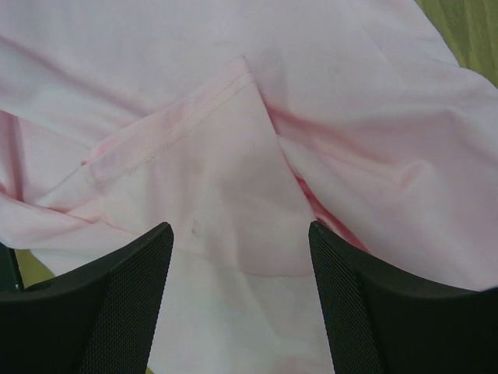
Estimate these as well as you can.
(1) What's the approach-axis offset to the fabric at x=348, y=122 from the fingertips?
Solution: Roughly 0.072 metres ahead of the tips.
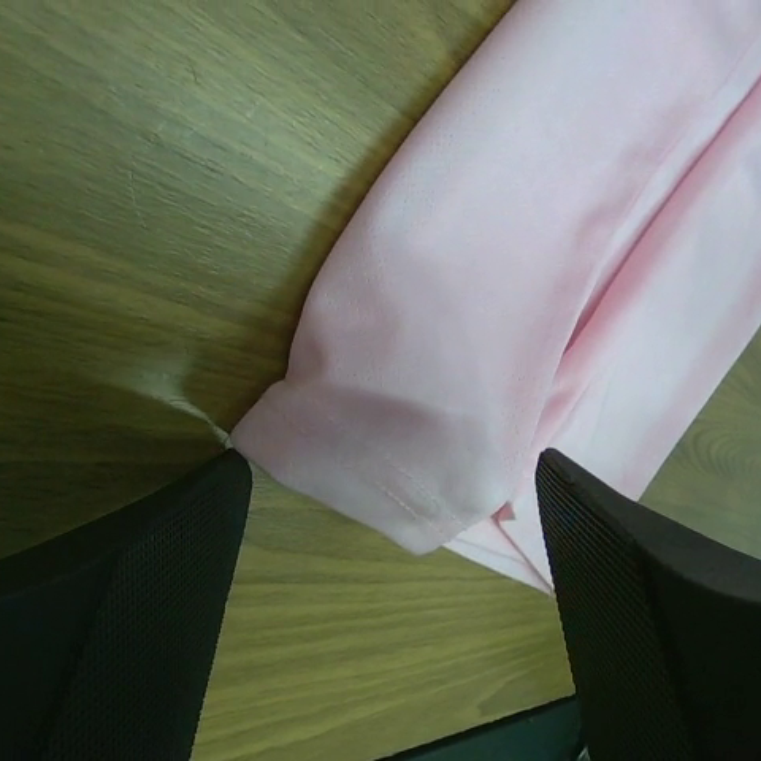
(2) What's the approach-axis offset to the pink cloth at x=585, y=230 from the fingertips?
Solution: Roughly 0.092 metres ahead of the tips.
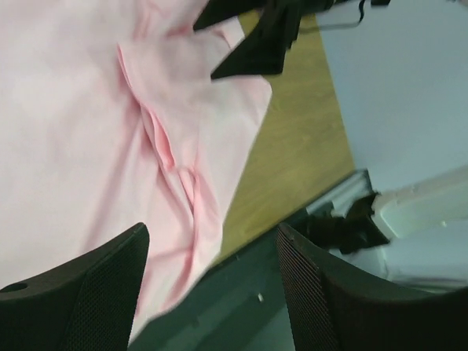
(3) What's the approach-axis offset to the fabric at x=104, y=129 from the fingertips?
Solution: Roughly 0.186 metres ahead of the tips.
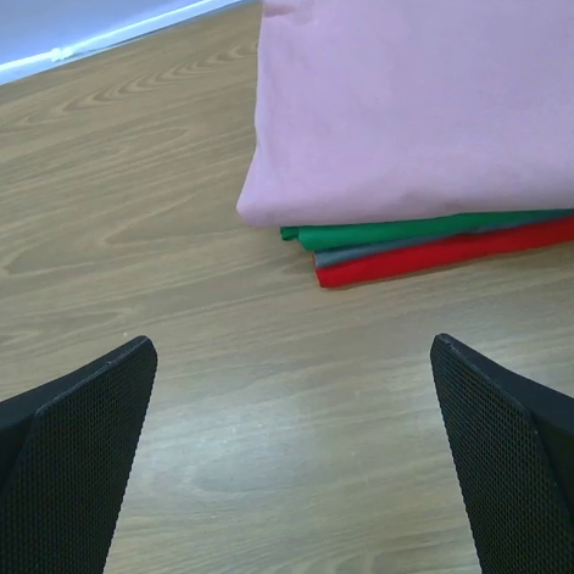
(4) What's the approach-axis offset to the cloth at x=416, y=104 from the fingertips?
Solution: Roughly 0.197 metres ahead of the tips.
